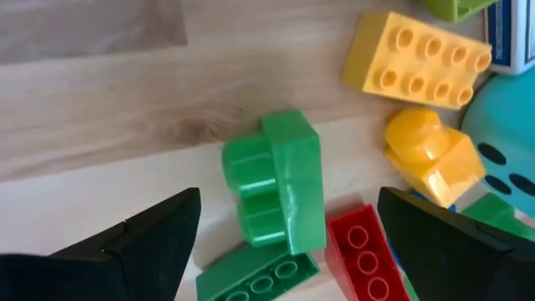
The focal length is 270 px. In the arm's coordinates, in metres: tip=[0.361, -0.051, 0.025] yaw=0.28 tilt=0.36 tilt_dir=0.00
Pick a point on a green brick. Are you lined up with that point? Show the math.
Green brick: at (257, 272)
Spot straight below the gripper: (289, 194)
Offset right in the image ≈ -0.011 m
Offset up in the image ≈ -0.059 m
Image right, in the arm's axes = (cos(yaw), sin(yaw)) = (cos(0.28), sin(0.28)) = (0.961, 0.276)
Image up, in the arm's axes = (-sin(yaw), cos(yaw)) = (-0.276, 0.961)
Move = offset right × image right + offset up × image up = -0.011 × (0.961, 0.276) + (-0.059) × (-0.276, 0.961) = (0.006, -0.060) m
New position = tip + move = (0.361, -0.051) + (0.006, -0.060) = (0.367, -0.111) m
Distance to move = √(0.006² + (-0.060)²) = 0.060 m
Lined up (within 0.02 m)? 0.060 ≥ 0.02, so no
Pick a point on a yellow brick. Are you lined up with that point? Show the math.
Yellow brick: at (413, 63)
Spot straight below the gripper: (289, 194)
Offset right in the image ≈ 0.061 m
Offset up in the image ≈ 0.049 m
Image right, in the arm's axes = (cos(yaw), sin(yaw)) = (cos(0.28), sin(0.28)) = (0.961, 0.276)
Image up, in the arm's axes = (-sin(yaw), cos(yaw)) = (-0.276, 0.961)
Move = offset right × image right + offset up × image up = 0.061 × (0.961, 0.276) + 0.049 × (-0.276, 0.961) = (0.045, 0.064) m
New position = tip + move = (0.361, -0.051) + (0.045, 0.064) = (0.406, 0.013) m
Distance to move = √(0.045² + 0.064²) = 0.078 m
Lined up (within 0.02 m)? 0.078 ≥ 0.02, so no
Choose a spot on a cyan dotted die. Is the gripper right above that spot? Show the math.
Cyan dotted die: at (498, 124)
Spot straight below the gripper: (289, 194)
Offset right in the image ≈ 0.120 m
Offset up in the image ≈ 0.016 m
Image right, in the arm's axes = (cos(yaw), sin(yaw)) = (cos(0.28), sin(0.28)) = (0.961, 0.276)
Image up, in the arm's axes = (-sin(yaw), cos(yaw)) = (-0.276, 0.961)
Move = offset right × image right + offset up × image up = 0.120 × (0.961, 0.276) + 0.016 × (-0.276, 0.961) = (0.111, 0.048) m
New position = tip + move = (0.361, -0.051) + (0.111, 0.048) = (0.472, -0.003) m
Distance to move = √(0.111² + 0.048²) = 0.121 m
Lined up (within 0.02 m)? 0.121 ≥ 0.02, so no
